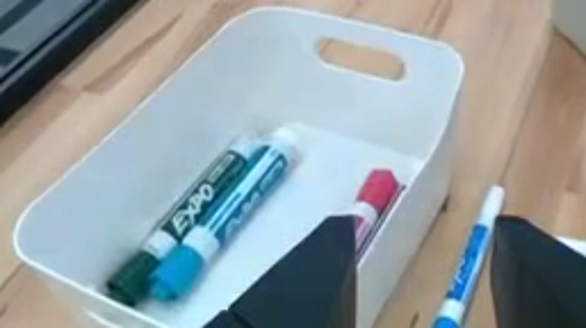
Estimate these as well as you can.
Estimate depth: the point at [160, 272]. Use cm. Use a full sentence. Along the camera's viewing axis, the point at [160, 272] is 37.7 cm out.
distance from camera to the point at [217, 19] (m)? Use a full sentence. From the lens, the point at [217, 19] is about 0.576 m away.
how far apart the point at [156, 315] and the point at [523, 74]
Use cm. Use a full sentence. The estimated distance from the point at [523, 74] to the point at [156, 315] is 27.3 cm.
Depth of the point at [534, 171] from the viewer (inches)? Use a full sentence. The distance from the camera to the point at [534, 171] is 16.1 in.
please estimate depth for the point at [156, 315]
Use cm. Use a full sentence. Seen from the camera, the point at [156, 315] lies at a depth of 37.6 cm.
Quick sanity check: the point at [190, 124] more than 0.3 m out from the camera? Yep.
